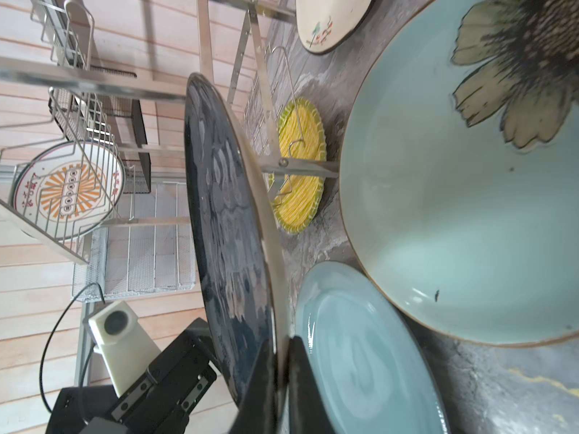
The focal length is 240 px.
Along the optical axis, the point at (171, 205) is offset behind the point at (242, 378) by 65.0 centimeters.
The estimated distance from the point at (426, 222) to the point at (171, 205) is 77.7 centimeters.
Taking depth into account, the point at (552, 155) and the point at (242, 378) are 19.6 centimeters apart.
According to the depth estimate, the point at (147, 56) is 51.4 centimeters from the camera.
